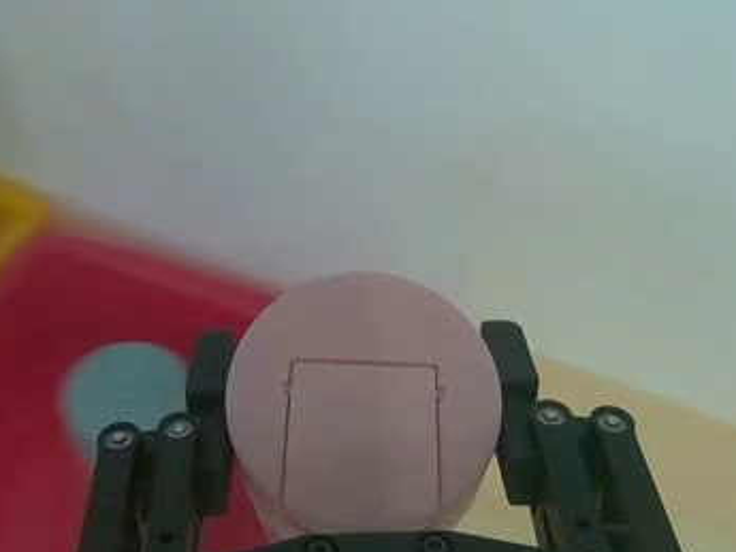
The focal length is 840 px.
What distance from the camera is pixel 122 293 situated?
0.41 metres

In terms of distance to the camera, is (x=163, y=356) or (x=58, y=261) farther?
(x=58, y=261)

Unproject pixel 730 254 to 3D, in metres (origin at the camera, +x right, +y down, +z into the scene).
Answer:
(0.137, -0.008, 0.325)

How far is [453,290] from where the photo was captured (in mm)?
386

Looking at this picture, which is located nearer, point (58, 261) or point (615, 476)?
point (615, 476)

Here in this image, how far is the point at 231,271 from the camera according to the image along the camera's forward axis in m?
0.43

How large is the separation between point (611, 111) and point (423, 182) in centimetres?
8.3

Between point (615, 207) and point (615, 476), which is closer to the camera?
point (615, 476)

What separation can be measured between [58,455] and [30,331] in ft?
0.20

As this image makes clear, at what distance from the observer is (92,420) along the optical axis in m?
0.32

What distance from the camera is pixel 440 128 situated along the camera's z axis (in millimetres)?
330

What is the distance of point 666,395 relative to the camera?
0.38 meters

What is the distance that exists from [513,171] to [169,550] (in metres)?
0.24

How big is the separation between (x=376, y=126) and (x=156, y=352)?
0.426 feet

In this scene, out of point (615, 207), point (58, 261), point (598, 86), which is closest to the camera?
point (598, 86)

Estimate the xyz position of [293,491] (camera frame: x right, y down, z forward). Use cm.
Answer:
(-1.3, 3.7, 14.7)

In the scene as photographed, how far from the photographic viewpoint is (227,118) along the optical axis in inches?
14.25

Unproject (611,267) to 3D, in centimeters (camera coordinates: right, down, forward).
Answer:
(9.9, -0.4, 34.8)

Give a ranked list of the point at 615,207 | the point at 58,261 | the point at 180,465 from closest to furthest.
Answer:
1. the point at 180,465
2. the point at 615,207
3. the point at 58,261

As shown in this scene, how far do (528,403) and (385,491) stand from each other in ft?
0.11

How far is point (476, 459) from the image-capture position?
150 millimetres

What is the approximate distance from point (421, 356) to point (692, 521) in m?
0.28

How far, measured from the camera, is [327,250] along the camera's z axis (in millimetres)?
396
